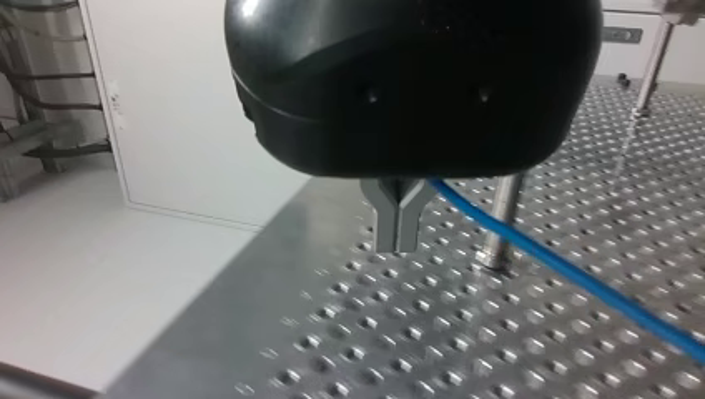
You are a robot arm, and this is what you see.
### Estimate the camera's range to the upright post seen at (507, 197).
24.7 cm

### Estimate the camera's range to the spot at (180, 276).
135.2 cm

### Estimate the camera's range to the spot at (438, 364).
20.5 cm

### Estimate the camera's range to the spot at (341, 215).
31.0 cm

### Estimate the camera's range to the spot at (165, 313).
122.9 cm

### Estimate the camera's range to the spot at (315, 300).
23.9 cm

### How much distance lies between the spot at (165, 313) and the upright post seen at (507, 197), point to point?
114.7 cm

